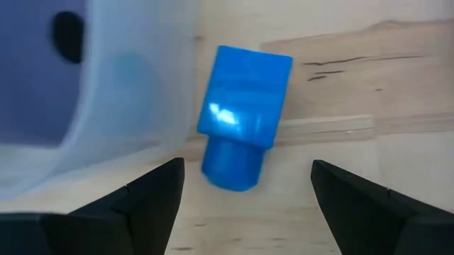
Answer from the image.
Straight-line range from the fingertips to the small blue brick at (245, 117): 2.8 centimeters.
